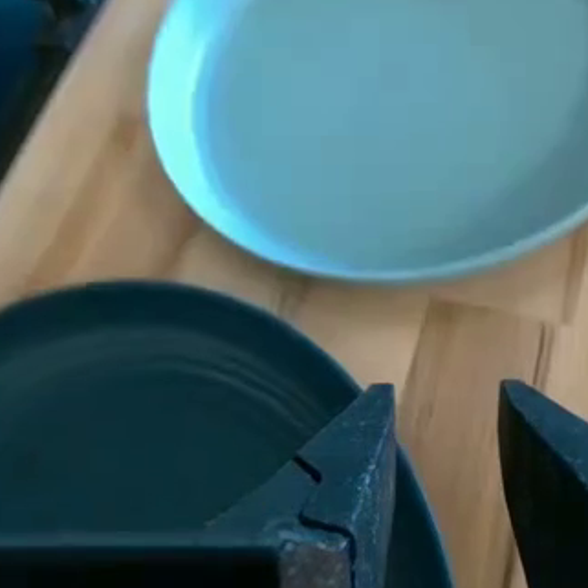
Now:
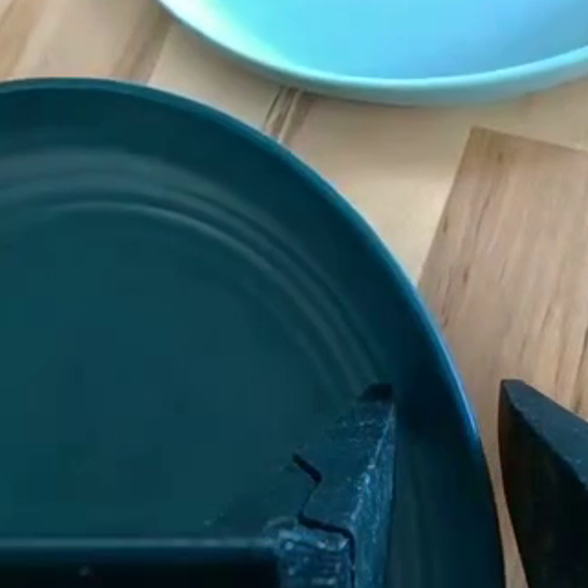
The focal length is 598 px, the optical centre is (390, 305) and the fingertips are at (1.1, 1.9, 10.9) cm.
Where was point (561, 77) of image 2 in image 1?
[494, 264]
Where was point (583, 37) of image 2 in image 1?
[506, 236]
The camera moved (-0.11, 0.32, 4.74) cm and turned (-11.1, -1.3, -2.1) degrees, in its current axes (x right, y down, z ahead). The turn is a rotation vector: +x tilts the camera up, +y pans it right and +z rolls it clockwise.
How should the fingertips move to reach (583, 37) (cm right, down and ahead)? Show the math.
Same point in image 1: (506, 236)
Lens distortion: small
Without the rotation = (506, 236) rotated by (11.1, 1.3, 2.1) degrees = (530, 119)
Shift in y = 119 - 37 = 82 px
Pixels from centre = 119 - 305 = -186 px
Depth = (focal length × move down - pixels from centre × move ahead) / shift = (598 × 0.32 - (-186) × 4.74) / 82 = (191.36 - (-881.64)) / 82 = 1073 / 82 = 13.1 cm
Right of the camera = (x - centre x) × depth / focal length = (583 - 390) × 13.1 / 598 = 4.2 cm
Down from the camera = (y - centre y) × depth / focal length = (37 - 305) × 13.1 / 598 = -5.9 cm
From the fingertips = (right, down, depth) - fingertips = (4.2, -5.9, 13.1) - (1.1, 1.9, 10.9) = (3.1, -7.8, 2.2) cm
If I closed now, would that point be between the fingertips? no
